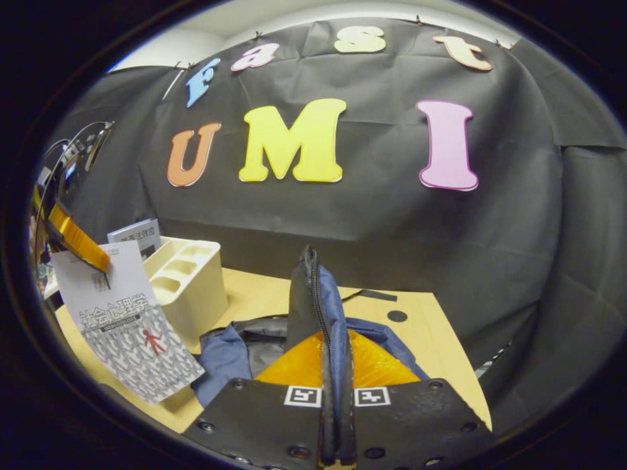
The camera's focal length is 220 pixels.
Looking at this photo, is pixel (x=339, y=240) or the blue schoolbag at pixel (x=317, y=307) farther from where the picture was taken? pixel (x=339, y=240)
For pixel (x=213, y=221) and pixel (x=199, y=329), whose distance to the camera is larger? pixel (x=213, y=221)
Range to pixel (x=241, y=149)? 66.0cm
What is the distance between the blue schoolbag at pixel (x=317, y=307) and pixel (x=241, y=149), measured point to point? 70.0cm
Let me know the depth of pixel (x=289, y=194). 62.7cm
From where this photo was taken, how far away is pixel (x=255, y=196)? 66.6cm
